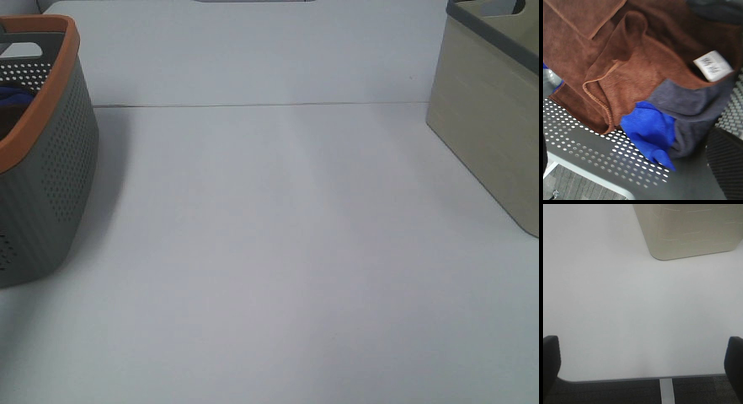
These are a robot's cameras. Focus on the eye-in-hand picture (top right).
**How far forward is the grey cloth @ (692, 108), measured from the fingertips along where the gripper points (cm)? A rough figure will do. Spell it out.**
Fifteen centimetres

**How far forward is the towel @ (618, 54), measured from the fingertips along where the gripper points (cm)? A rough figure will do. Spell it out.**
Eighteen centimetres

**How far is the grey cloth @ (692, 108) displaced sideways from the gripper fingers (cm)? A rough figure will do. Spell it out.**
Right: nine centimetres

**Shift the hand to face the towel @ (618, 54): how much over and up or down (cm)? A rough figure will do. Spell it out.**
Left: one centimetre, up: two centimetres

